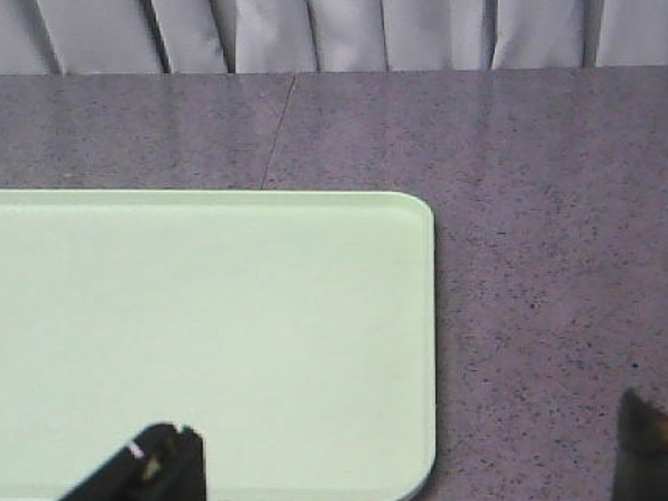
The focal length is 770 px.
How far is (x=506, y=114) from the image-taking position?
660 mm

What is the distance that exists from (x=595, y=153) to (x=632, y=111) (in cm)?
8.4

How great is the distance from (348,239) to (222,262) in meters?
0.085

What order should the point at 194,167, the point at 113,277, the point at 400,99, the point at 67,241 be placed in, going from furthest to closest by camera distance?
the point at 400,99 → the point at 194,167 → the point at 67,241 → the point at 113,277

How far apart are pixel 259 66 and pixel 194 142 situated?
154 millimetres

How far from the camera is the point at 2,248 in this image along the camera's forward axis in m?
0.532

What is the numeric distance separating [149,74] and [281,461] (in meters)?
0.505

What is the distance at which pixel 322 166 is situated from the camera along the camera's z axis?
0.606 metres

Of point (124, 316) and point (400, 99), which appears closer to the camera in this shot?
point (124, 316)

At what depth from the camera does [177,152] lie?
0.639m

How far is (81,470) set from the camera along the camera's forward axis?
379mm

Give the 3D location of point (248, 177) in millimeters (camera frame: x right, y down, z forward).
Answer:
(-65, -57, 600)

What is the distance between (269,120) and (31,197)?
20.3cm

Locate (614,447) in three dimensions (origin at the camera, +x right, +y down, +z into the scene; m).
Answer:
(0.137, 0.096, 0.368)

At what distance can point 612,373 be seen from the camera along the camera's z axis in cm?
40.7

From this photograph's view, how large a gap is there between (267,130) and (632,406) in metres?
0.577

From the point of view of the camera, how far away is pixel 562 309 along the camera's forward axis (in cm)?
45.0

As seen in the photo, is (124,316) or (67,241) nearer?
(124,316)

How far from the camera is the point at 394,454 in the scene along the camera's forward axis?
1.215 feet

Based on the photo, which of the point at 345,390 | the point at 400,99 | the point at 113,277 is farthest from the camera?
the point at 400,99

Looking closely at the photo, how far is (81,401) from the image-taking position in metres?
0.415

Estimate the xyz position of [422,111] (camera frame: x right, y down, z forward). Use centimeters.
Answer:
(7.7, -12.2, 67.2)

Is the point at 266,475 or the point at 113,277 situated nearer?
the point at 266,475
